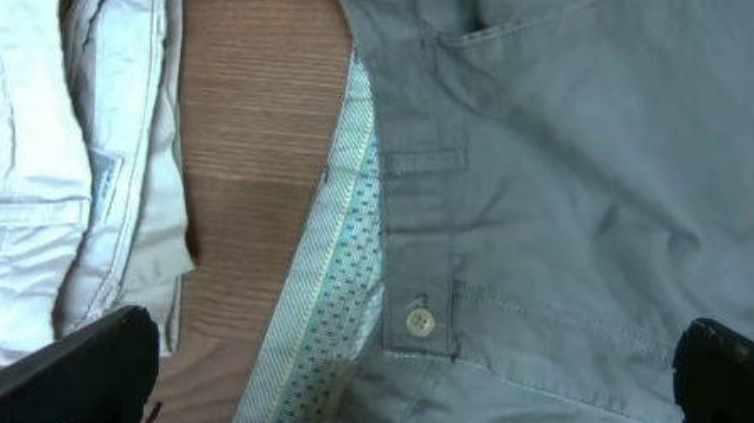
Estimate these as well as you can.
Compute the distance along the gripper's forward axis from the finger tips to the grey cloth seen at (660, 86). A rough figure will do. 25 cm
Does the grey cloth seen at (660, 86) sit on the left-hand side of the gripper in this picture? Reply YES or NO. NO
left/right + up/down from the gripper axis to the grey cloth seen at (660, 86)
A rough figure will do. 15 cm right, then 5 cm down
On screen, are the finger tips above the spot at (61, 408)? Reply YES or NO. YES
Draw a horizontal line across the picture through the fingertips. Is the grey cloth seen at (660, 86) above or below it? above
